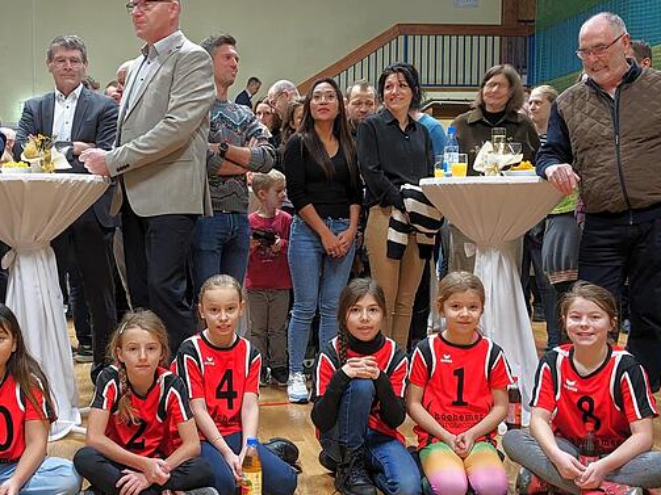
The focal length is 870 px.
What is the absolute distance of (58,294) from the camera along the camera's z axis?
3.31 metres

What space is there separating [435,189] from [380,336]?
29.5 inches

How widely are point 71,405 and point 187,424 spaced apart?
100 cm

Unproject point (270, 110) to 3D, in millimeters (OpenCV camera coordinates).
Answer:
(-393, -888, 5611)

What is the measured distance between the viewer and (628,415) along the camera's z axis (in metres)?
2.67

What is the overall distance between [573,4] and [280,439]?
10060mm

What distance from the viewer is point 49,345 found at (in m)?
3.25

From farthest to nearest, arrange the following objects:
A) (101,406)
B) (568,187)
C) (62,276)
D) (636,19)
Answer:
1. (636,19)
2. (62,276)
3. (568,187)
4. (101,406)

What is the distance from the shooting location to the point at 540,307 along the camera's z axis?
6.59 meters

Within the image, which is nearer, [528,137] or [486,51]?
[528,137]

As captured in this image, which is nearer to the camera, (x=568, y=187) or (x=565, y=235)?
(x=568, y=187)

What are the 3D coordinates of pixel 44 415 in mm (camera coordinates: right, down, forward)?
(-824, 485, 2456)

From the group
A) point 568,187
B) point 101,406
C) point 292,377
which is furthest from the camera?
point 292,377

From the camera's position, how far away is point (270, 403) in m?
3.89

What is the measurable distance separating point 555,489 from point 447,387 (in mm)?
444

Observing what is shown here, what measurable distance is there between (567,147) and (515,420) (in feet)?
3.49

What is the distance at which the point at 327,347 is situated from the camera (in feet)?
9.42

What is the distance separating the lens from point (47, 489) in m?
2.41

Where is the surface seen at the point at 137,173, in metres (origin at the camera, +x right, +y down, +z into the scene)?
(-0.71, -0.27, 3.17)

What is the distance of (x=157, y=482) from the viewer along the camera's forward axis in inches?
97.6

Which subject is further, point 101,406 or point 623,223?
point 623,223

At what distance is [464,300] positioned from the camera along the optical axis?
9.45 feet

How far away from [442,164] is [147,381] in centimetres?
159
